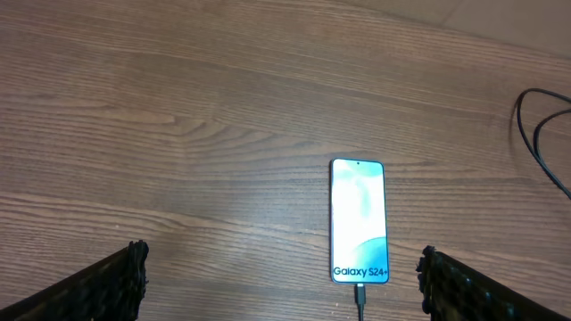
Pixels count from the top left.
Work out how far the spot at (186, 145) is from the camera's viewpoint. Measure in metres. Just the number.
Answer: 0.368
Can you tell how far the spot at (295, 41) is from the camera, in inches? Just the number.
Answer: 17.4
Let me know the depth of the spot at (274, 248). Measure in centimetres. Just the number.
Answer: 35.3
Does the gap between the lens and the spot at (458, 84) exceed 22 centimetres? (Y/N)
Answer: Y.
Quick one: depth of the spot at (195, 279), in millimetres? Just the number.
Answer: 328
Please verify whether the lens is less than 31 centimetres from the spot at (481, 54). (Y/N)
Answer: N.
